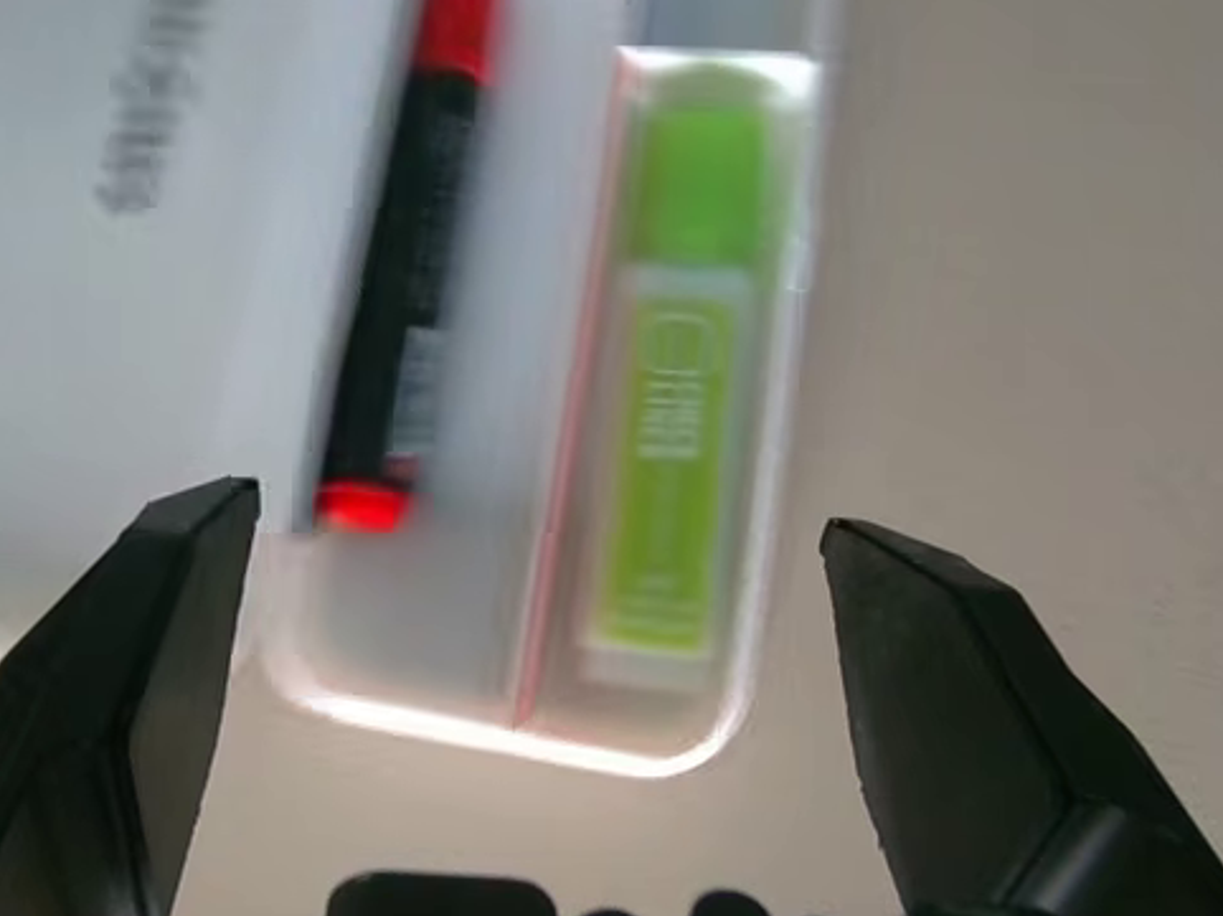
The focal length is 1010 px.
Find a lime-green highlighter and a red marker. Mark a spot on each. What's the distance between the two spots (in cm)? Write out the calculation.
Lime-green highlighter: pixel (696, 176), depth ≈ 19.5 cm
Red marker: pixel (381, 427), depth ≈ 19.2 cm
Difference in the image plane ≈ 7.8 cm
Depth difference = 19.5 - 19.2 = 0.3 cm
Straight-line distance = sqrt(difference in the image plane^2 + depth difference^2) = sqrt(7.8^2 + 0.3^2) = 7.8 cm
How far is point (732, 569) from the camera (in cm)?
18.2
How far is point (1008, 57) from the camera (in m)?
0.195
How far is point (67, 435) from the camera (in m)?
0.150
